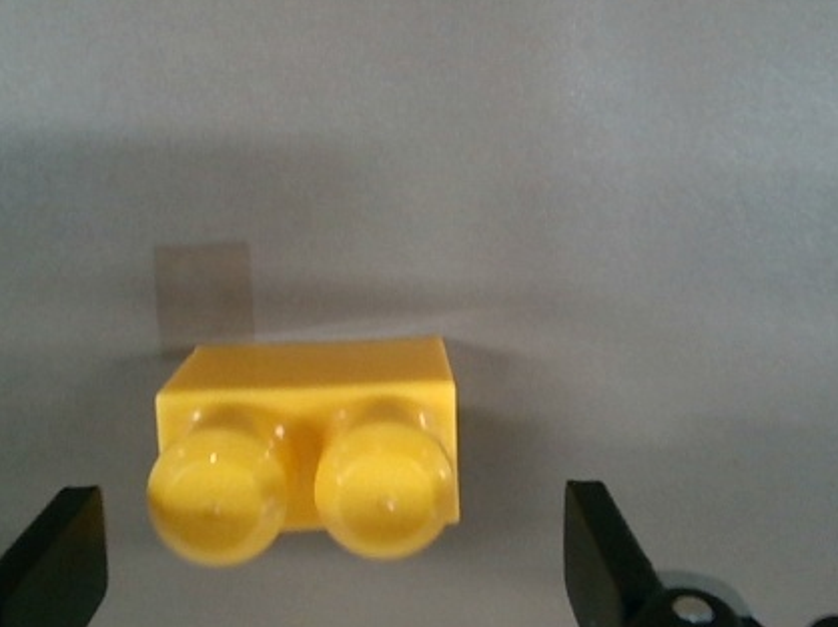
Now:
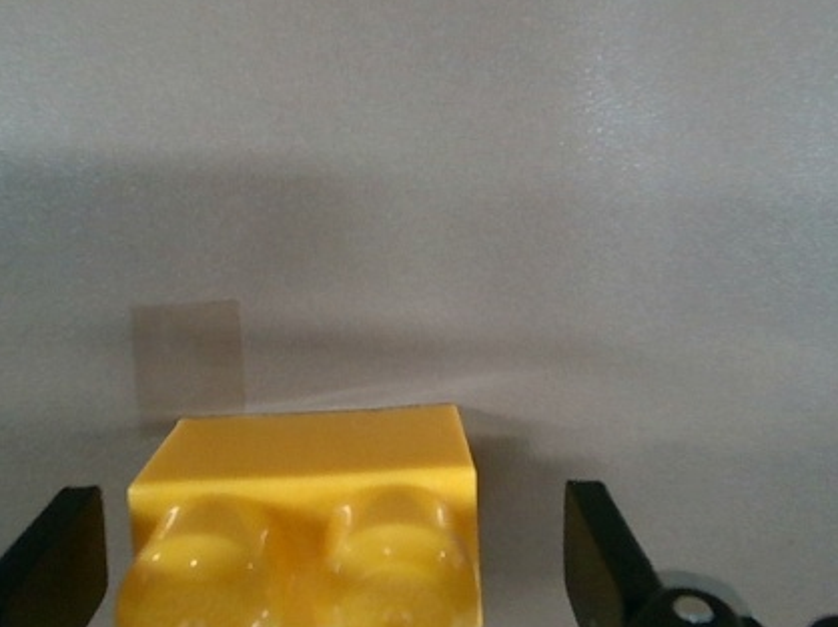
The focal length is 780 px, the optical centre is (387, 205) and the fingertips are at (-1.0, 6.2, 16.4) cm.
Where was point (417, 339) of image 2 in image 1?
[408, 280]
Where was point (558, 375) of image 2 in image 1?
[533, 312]
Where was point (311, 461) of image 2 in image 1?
[313, 377]
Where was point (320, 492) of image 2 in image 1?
[320, 400]
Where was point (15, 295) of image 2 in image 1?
[48, 237]
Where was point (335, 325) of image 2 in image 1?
[335, 265]
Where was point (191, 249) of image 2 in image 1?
[207, 197]
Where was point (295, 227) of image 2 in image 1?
[300, 178]
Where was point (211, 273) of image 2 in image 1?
[225, 219]
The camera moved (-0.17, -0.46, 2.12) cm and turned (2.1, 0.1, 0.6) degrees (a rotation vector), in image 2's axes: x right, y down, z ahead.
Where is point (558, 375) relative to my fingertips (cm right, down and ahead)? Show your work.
In image 1: (533, 312)
Lens distortion: small
With the camera's turn undone = (533, 312) rotated by (-2.1, -0.1, -0.6) degrees = (534, 340)
Disparity in y = 340 - 375 = -35 px
Pixels from centre = 340 - 205 = 135 px
Depth = (focal length * move down - pixels from centre * move ahead) / disparity = (780 * (-0.46) - 135 * 2.12) / (-35) = (-358.8 - 286.2) / (-35) = -645 / (-35) = 18.4 cm
Right of the camera = (x - centre x) * depth / focal length = (558 - 387) * 18.4 / 780 = 4.0 cm
Down from the camera = (y - centre y) * depth / focal length = (375 - 205) * 18.4 / 780 = 4.0 cm
From the fingertips = (right, down, depth) - fingertips = (4.0, 4.0, 18.4) - (-1.0, 6.2, 16.4) = (5.0, -2.2, 2.0) cm
Between the fingers? no
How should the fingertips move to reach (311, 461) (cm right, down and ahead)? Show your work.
In image 1: (313, 377)
Lens distortion: small
With the camera's turn undone = (313, 377) rotated by (-2.1, -0.1, -0.6) degrees = (313, 408)
Disparity in y = 408 - 461 = -53 px
Pixels from centre = 408 - 205 = 203 px
Depth = (focal length * move down - pixels from centre * move ahead) / disparity = (780 * (-0.46) - 203 * 2.12) / (-53) = (-358.8 - 430.36) / (-53) = -789.16 / (-53) = 14.9 cm
Right of the camera = (x - centre x) * depth / focal length = (311 - 387) * 14.9 / 780 = -1.5 cm
Down from the camera = (y - centre y) * depth / focal length = (461 - 205) * 14.9 / 780 = 4.9 cm
From the fingertips = (right, down, depth) - fingertips = (-1.5, 4.9, 14.9) - (-1.0, 6.2, 16.4) = (-0.5, -1.3, -1.5) cm
Between the fingers? maybe
